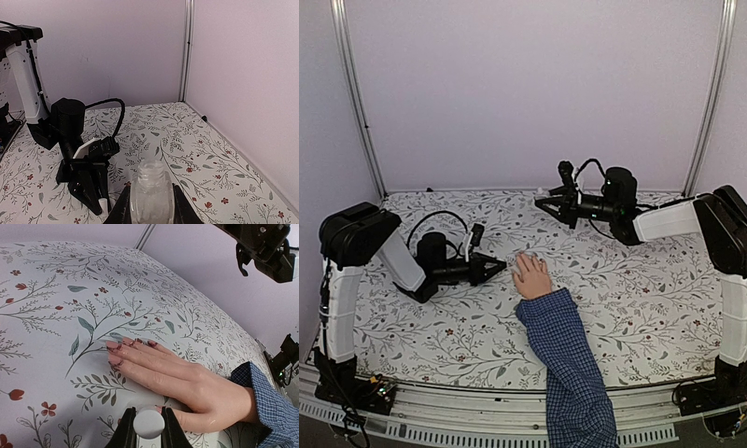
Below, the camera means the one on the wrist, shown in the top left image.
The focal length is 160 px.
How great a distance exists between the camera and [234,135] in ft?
1.543

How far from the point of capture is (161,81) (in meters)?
0.735

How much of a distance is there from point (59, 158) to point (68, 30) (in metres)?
0.487

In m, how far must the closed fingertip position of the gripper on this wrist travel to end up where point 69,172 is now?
0.214

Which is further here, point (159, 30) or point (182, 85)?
point (182, 85)

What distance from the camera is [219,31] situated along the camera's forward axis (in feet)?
1.565

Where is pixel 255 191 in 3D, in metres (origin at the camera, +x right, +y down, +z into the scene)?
(0.248, 0.188, 0.285)

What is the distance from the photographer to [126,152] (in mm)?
412

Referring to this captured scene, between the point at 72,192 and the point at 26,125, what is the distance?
1.417ft

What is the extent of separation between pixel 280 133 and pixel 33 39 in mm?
612

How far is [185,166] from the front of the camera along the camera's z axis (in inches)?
14.68

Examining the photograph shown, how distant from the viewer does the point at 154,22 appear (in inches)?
23.78

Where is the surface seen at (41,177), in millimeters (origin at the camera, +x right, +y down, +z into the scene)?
(-262, 161, 298)

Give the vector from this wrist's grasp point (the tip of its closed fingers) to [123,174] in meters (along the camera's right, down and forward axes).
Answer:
(-0.061, 0.093, 0.251)

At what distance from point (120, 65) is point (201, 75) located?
342mm

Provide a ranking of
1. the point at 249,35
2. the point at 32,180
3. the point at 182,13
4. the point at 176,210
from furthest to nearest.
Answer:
the point at 182,13 → the point at 249,35 → the point at 32,180 → the point at 176,210

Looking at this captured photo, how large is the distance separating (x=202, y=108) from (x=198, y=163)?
0.315 meters

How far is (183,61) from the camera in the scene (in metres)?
0.709

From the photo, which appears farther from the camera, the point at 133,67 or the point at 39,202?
the point at 133,67

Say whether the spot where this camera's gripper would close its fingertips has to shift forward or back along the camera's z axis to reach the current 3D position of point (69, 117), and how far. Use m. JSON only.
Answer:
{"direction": "forward", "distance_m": 0.175}

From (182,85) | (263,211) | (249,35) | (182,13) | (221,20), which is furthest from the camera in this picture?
(182,85)

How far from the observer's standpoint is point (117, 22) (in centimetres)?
56.7

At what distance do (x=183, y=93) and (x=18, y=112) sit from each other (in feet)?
2.708

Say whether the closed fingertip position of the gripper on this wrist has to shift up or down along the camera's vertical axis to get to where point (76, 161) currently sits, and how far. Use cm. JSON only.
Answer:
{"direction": "down", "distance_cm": 3.6}

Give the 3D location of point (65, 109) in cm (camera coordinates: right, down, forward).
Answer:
(-16.1, -0.3, 27.5)

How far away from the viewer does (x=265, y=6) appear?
280mm

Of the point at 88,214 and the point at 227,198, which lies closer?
the point at 88,214
